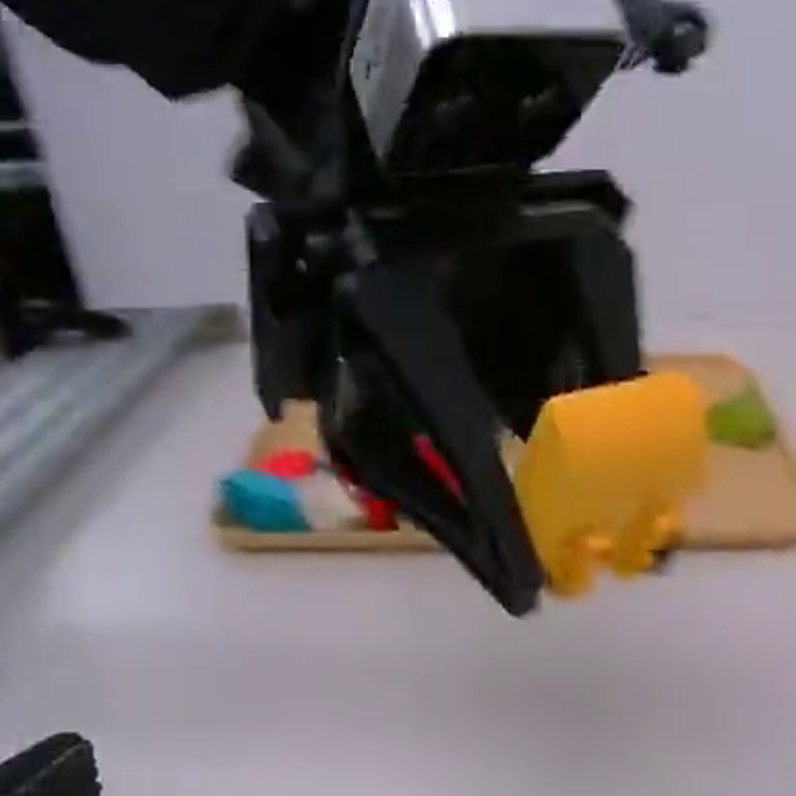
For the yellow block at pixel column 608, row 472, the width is 3.7 centimetres.
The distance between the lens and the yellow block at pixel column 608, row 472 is 14.9 centimetres.
